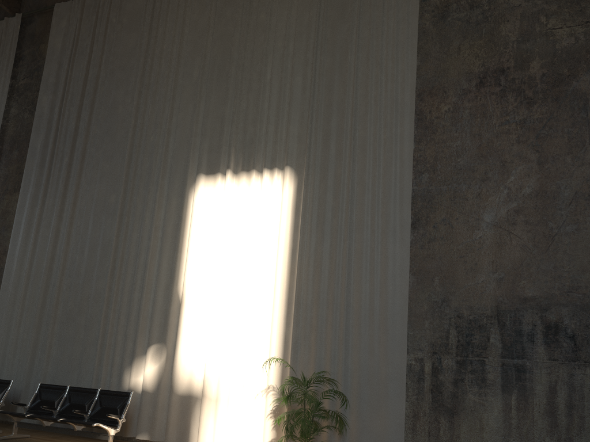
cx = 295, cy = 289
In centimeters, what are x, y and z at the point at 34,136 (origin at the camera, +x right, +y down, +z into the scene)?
(-526, -309, 1022)

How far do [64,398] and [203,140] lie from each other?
184 inches

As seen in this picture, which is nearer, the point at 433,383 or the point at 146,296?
the point at 433,383

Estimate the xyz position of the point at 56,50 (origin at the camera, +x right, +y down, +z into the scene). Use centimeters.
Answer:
(-494, -496, 1050)

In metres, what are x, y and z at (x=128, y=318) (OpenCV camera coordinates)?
(-2.77, 0.49, 8.43)

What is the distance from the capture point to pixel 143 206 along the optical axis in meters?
8.86

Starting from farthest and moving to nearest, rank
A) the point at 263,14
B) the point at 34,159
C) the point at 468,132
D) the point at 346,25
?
the point at 34,159, the point at 263,14, the point at 346,25, the point at 468,132

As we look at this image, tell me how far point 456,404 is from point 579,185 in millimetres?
3212

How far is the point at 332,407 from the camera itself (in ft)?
22.6

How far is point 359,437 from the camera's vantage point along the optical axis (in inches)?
263

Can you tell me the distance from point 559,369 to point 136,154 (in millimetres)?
7538

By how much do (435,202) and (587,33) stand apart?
2.97 m

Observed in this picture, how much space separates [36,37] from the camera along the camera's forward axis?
36.4 feet

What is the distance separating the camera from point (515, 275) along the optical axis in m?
6.52

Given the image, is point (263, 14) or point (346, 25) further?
point (263, 14)

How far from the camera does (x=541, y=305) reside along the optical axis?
634 cm

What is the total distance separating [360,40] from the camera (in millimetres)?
7896

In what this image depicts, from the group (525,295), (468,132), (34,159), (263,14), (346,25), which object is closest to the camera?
(525,295)

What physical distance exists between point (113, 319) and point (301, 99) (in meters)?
4.77

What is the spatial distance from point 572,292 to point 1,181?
10.7 metres

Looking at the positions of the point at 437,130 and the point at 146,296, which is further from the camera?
the point at 146,296

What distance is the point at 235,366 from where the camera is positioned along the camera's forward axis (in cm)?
752

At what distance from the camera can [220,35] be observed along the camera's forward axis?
8.93 m
